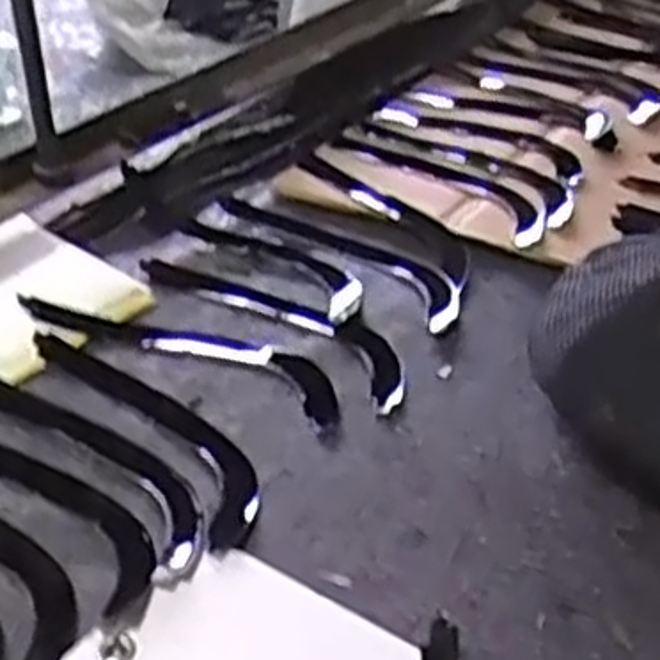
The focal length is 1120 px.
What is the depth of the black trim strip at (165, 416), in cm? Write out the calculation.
Opposite edges: (50, 334), (241, 547)
Actual span: about 14.8 cm
Span in the image = sqrt((241 - 50)^2 + (547 - 334)^2) = 286 px
Distance from the camera = focal length * actual span / span in the image = 1120 * 14.8 / 286 = 58.0 cm
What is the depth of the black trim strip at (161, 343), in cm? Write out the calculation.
Opposite edges: (19, 296), (339, 423)
Actual span: about 19.3 cm
Span in the image = sqrt((339 - 19)^2 + (423 - 296)^2) = 344 px
Distance from the camera = focal length * actual span / span in the image = 1120 * 19.3 / 344 = 62.8 cm
